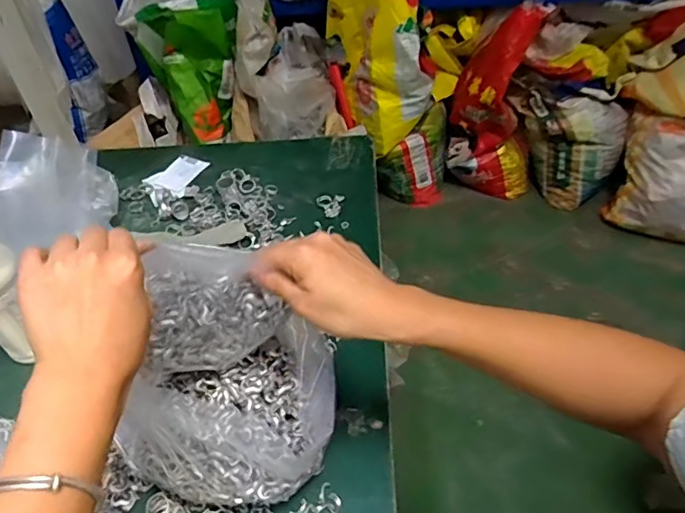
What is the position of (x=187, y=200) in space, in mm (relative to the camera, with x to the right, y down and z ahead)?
(-222, -79, 743)

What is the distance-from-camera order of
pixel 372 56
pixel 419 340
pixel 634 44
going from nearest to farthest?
pixel 419 340 → pixel 372 56 → pixel 634 44

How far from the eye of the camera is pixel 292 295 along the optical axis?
37.7cm

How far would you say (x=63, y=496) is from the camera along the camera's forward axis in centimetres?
24.0

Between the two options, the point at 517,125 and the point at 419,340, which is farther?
the point at 517,125

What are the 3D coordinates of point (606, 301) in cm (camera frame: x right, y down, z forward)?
(70.5, 12.5, 150.7)

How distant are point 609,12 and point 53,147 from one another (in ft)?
6.028

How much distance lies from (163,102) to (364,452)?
144.9 centimetres

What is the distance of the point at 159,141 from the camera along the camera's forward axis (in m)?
1.551

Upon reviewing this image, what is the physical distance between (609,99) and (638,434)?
5.238 ft

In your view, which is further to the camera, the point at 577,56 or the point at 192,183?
the point at 577,56

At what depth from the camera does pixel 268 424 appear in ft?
1.483

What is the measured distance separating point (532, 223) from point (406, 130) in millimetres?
503

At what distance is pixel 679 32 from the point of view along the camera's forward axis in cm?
170.4

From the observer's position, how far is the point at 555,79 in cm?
170.7

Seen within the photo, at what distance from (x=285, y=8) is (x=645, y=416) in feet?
5.376

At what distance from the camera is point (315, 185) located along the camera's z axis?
755 millimetres

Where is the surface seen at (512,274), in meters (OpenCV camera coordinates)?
(0.485, 0.055, 1.596)

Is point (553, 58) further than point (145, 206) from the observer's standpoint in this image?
Yes

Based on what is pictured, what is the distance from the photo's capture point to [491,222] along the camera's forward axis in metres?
1.879

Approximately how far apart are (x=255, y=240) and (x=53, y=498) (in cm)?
46.6

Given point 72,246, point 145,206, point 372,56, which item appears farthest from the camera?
point 372,56

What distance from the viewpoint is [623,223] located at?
173.1 cm
